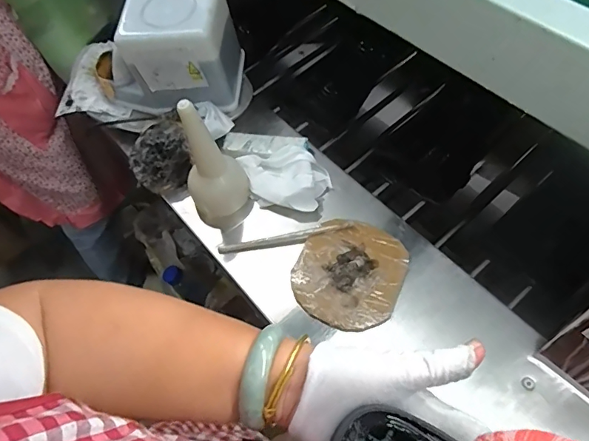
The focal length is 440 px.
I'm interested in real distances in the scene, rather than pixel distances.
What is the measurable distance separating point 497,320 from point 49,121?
0.93m

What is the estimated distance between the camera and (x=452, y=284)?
60.6 centimetres

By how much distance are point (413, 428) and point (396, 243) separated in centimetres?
38.4

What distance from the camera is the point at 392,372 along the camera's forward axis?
26.6 centimetres

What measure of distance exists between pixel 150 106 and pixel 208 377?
24.13 inches

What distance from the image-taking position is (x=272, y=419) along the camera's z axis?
291mm

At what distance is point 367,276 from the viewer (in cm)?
59.7

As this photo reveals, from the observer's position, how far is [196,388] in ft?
0.94

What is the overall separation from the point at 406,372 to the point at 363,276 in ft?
1.09

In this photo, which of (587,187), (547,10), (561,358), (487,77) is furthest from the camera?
(587,187)

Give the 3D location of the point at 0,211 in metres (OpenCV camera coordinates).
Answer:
(-0.776, -0.024, 1.173)

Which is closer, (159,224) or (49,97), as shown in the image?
(49,97)

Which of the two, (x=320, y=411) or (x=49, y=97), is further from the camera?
(x=49, y=97)

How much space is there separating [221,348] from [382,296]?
334mm

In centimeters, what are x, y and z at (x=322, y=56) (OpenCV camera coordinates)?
(5.0, -29.4, 79.8)

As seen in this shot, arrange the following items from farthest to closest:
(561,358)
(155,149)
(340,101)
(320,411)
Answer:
(340,101) → (155,149) → (561,358) → (320,411)

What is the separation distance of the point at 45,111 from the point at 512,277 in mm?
939

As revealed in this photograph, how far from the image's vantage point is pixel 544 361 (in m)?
0.55

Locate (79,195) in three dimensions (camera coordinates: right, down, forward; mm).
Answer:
(-503, -58, 1040)

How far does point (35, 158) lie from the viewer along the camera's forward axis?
0.93 metres

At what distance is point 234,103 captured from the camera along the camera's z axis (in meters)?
0.77

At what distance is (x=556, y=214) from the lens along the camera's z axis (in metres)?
0.59
